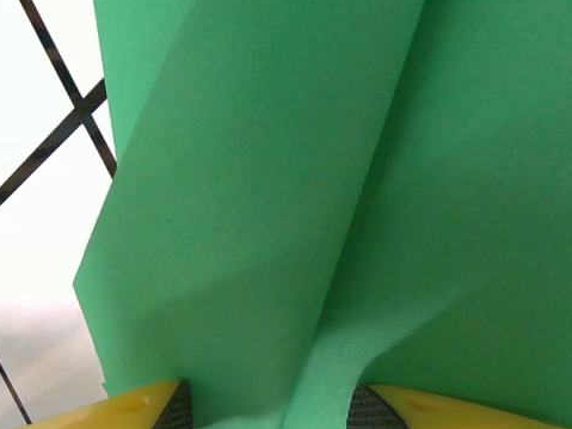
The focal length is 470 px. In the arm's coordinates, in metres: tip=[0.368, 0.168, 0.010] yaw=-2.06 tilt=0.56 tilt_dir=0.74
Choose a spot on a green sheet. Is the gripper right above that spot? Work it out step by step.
Green sheet: pixel (276, 264)
Where the gripper would land: (283, 398)
Offset right in the picture ≈ 0.000 m
Offset up in the picture ≈ 0.030 m
Picture right, in the arm's axes = (cos(yaw), sin(yaw)) = (cos(-2.06), sin(-2.06)) = (-0.470, -0.883)
Picture up, in the arm's axes = (-sin(yaw), cos(yaw)) = (0.883, -0.470)
Move = offset right × picture right + offset up × picture up = 0.000 × (-0.470, -0.883) + 0.030 × (0.883, -0.470) = (0.026, -0.014) m
New position = tip + move = (0.368, 0.168) + (0.026, -0.014) = (0.394, 0.154) m
Distance to move = √(0.026² + (-0.014)²) = 0.030 m
Lined up (within 0.02 m)? 0.030 ≥ 0.02, so no
